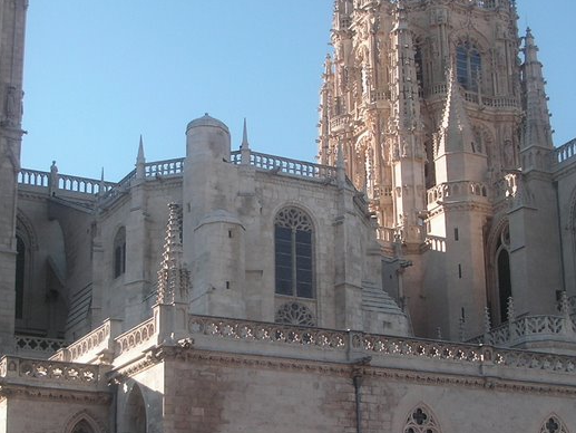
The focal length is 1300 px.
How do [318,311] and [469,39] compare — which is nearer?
[318,311]

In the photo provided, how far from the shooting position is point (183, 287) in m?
27.7

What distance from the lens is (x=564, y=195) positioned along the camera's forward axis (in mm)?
47430

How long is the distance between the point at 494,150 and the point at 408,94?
5.53 metres

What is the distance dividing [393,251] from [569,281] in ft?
27.7

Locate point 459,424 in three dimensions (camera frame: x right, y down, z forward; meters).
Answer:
(4.05, 4.90, 30.45)

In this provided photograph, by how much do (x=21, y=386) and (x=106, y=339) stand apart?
2.67 meters

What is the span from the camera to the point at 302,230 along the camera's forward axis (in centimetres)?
4313

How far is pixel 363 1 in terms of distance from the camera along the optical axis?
67.0 metres

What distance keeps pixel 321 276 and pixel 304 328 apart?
1379 cm

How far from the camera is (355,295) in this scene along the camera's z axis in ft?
140

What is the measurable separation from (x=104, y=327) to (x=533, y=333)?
1436 cm

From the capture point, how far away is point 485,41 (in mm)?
67259

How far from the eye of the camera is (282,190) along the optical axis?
141ft

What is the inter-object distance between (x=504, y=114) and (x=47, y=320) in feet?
90.0

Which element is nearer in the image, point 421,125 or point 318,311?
point 318,311

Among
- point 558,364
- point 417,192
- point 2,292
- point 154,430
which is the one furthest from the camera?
point 417,192

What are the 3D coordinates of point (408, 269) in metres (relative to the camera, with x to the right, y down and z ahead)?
(4.94, 2.17, 53.20)

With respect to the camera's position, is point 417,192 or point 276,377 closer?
point 276,377

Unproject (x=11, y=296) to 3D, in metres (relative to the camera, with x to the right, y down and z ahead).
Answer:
(-8.72, 2.52, 41.18)

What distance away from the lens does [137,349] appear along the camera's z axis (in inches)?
1127

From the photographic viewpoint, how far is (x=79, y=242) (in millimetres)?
46896

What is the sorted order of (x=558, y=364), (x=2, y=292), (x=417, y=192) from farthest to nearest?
(x=417, y=192), (x=2, y=292), (x=558, y=364)
